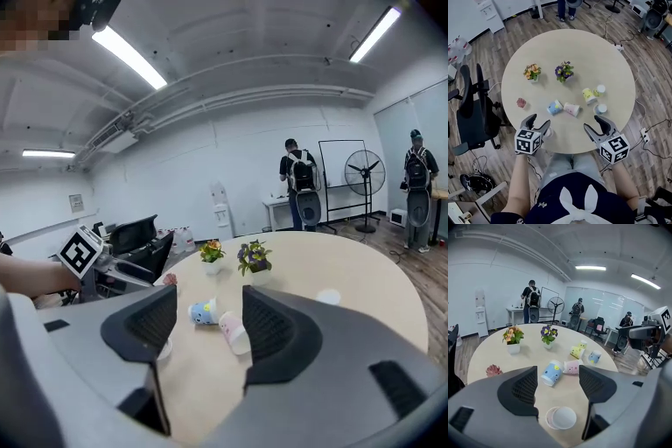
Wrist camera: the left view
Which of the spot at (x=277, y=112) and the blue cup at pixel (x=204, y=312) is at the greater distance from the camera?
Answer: The spot at (x=277, y=112).
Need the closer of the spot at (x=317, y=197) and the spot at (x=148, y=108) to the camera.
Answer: The spot at (x=317, y=197).
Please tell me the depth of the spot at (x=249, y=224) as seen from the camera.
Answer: Roughly 9.1 feet.
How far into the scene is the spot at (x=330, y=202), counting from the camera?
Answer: Roughly 7.5 feet.
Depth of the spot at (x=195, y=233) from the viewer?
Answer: Roughly 9.7 feet.
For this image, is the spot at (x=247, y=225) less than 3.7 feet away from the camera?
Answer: No.
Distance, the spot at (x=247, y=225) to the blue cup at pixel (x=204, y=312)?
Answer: Roughly 8.4 feet.
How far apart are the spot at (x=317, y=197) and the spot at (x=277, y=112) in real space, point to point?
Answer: Roughly 6.7 feet.
